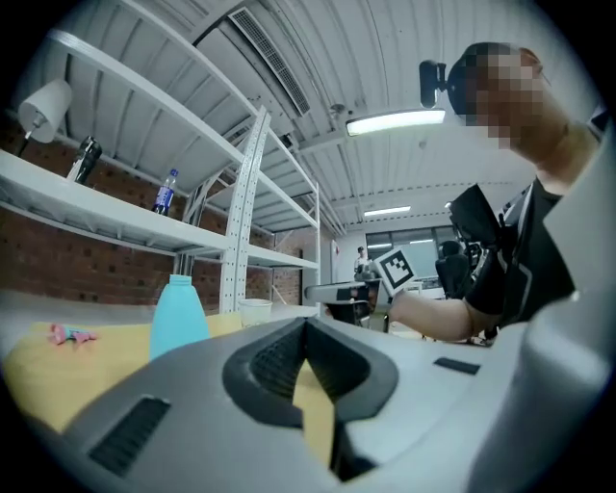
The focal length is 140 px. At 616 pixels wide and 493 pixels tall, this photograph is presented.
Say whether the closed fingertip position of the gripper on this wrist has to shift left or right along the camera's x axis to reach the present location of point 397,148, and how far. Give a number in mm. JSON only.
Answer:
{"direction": "right", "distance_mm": 1468}

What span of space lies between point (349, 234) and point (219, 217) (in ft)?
15.479

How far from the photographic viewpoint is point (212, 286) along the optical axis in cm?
104.3

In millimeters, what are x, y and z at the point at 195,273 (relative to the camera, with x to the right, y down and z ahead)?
(-839, 207, 925)

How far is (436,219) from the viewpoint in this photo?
409.0 cm

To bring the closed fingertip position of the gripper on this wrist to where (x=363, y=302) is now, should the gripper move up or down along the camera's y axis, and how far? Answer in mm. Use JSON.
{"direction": "down", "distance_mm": 46}

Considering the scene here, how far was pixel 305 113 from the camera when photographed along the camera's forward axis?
1270 millimetres

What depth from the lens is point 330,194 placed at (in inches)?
133.85

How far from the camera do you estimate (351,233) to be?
5228 millimetres

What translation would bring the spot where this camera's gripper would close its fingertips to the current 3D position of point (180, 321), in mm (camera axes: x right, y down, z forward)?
(-139, 24, 1)

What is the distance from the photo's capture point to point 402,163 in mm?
2211

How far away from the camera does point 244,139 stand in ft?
2.283

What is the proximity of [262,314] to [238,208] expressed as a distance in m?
0.471

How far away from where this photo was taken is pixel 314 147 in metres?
1.858

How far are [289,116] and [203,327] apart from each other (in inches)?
78.33

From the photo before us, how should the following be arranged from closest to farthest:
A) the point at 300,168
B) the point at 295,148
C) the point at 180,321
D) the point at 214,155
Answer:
the point at 180,321 → the point at 214,155 → the point at 300,168 → the point at 295,148

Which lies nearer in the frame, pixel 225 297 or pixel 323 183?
pixel 225 297

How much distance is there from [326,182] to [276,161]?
206.3 centimetres

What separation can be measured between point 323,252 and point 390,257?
2106 mm

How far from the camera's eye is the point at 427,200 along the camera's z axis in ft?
10.871

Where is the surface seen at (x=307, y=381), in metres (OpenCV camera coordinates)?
(0.000, 0.186, 0.156)

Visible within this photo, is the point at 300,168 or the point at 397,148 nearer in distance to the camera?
the point at 300,168

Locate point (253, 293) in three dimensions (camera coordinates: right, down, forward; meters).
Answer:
(-0.574, 0.498, 1.450)

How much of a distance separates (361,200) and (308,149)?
2.106 metres

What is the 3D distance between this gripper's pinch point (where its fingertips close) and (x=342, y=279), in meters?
5.129

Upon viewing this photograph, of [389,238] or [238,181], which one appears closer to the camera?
[238,181]

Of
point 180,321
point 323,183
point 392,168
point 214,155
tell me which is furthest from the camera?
point 323,183
